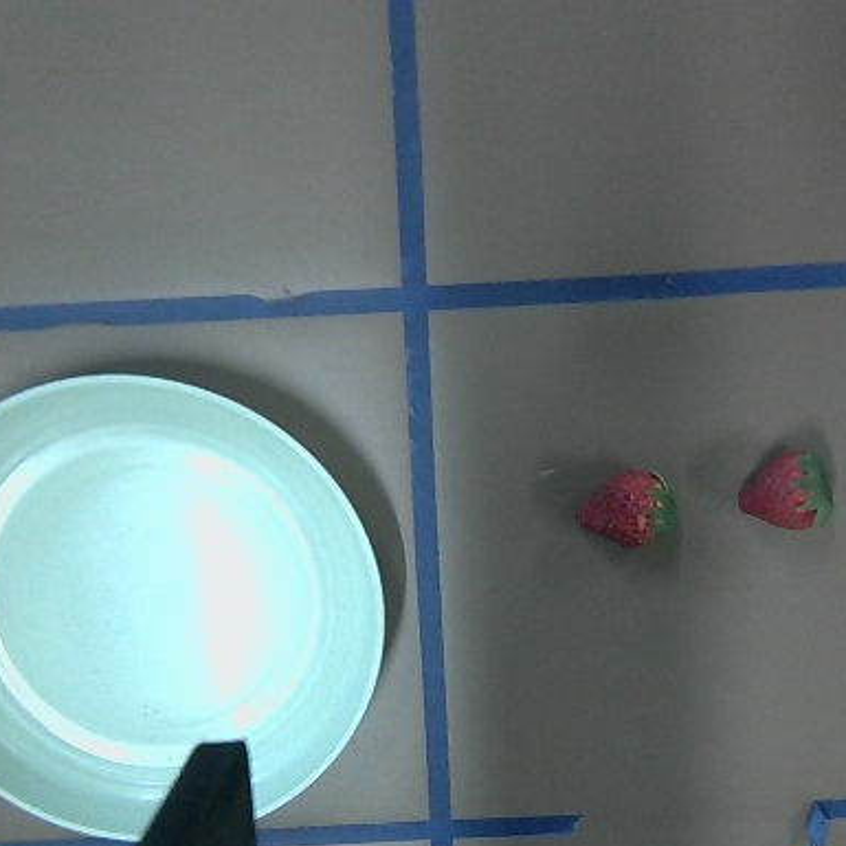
Looking across the image horizontally, which side of the gripper fingers is the strawberry at column 629, row 510 on? right
Given that the plate at column 130, row 576 won't move, must the strawberry at column 629, row 510 go left or right to reach it? left
Is it true that advancing the gripper 460 millimetres would make its fingertips overshoot the plate at column 130, row 576? yes
